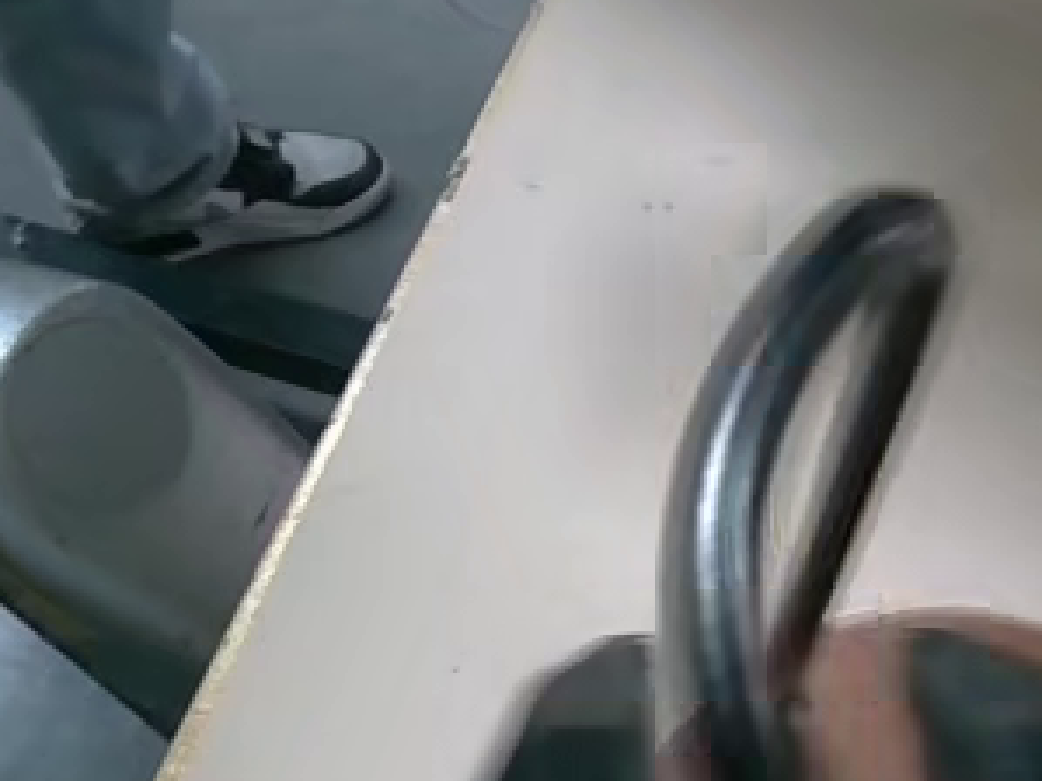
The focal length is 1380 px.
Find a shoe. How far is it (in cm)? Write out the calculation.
Location: (294, 186)
Endpoints: (237, 143), (254, 246)
Size in the image = sqrt((254 - 237)**2 + (246 - 143)**2) = 104 px
Real size ~ 7.8 cm
Depth = focal length * real size / size in the image = 1380 * 7.8 / 104 = 103.5 cm
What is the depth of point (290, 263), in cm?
108.8
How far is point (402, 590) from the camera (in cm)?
22.3
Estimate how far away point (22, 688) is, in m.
1.005
